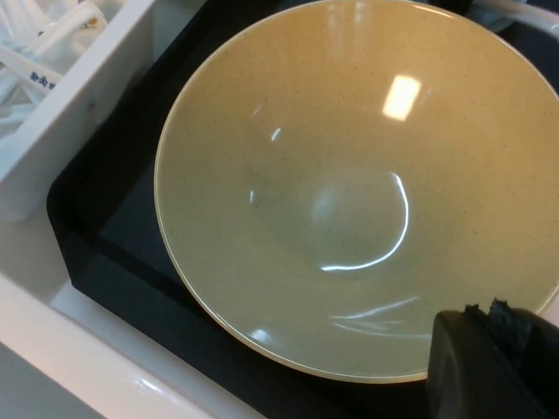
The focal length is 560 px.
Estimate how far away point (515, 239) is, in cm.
29.9
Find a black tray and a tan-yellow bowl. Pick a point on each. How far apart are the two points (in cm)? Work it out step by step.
Black tray: pixel (118, 187), depth ≈ 39.2 cm
Tan-yellow bowl: pixel (364, 180), depth ≈ 37.0 cm
Difference across the image ≈ 16.9 cm
Depth difference = 39.2 - 37.0 = 2.2 cm
Distance = √(difference across the image² + depth difference²) = √(16.9² + 2.2²) = 17.0 cm
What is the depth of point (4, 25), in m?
0.405
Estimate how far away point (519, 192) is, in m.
0.308
